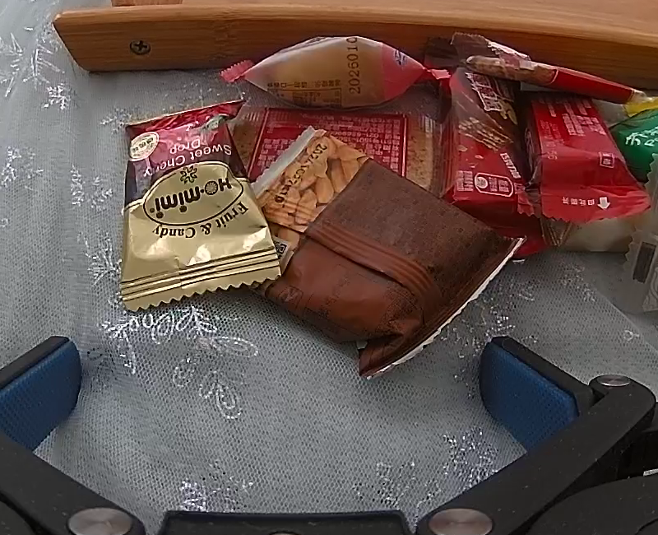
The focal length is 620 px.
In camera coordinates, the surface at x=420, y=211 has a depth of 16.0 cm.
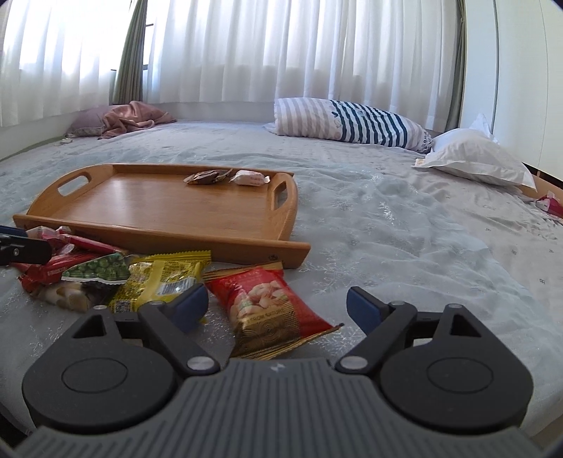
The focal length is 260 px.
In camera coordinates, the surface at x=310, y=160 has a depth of 68.7 cm.
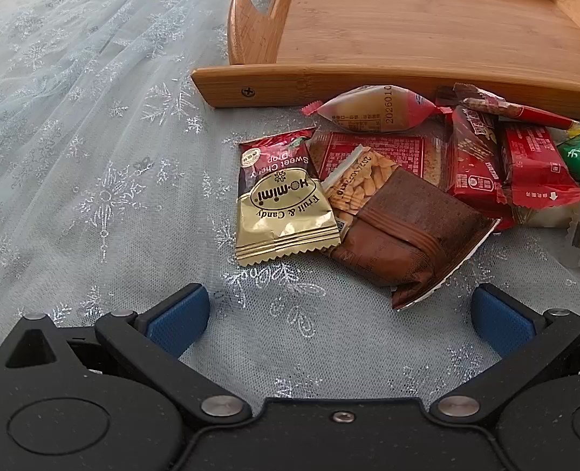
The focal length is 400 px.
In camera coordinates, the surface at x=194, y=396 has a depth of 6.7 cm.
